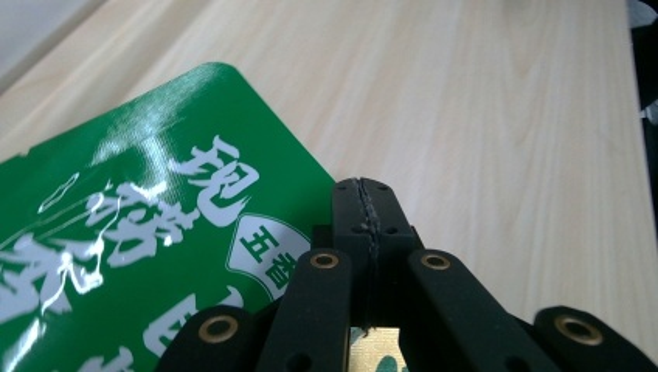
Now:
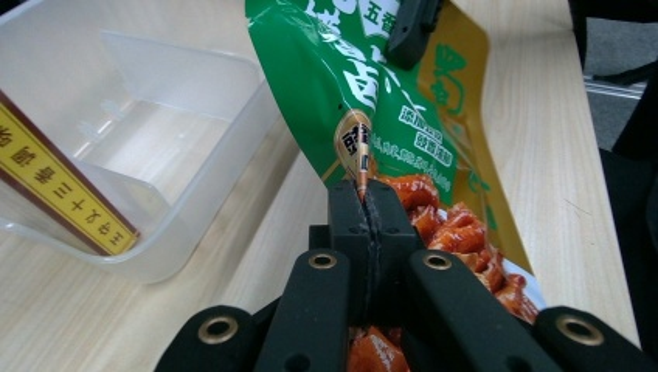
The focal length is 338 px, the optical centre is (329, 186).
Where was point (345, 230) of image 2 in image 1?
on the gripper
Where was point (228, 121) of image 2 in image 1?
out of view
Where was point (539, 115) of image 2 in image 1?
[573, 18]
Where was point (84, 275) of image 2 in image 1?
out of view
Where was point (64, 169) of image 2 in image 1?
out of view
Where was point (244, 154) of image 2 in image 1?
out of view
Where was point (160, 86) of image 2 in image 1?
out of view
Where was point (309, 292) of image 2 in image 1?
on the gripper
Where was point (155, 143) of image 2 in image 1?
out of view
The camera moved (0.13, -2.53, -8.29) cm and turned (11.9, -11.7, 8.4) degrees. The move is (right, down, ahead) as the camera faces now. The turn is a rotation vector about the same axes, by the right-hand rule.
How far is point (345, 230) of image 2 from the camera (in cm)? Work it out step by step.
Match in image 1: it moves with the camera, so can't triangulate
Depth by eye ≈ 8.1 cm
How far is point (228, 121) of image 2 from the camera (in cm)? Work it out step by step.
Match in image 1: out of view, so can't triangulate
Depth by eye ≈ 27.0 cm
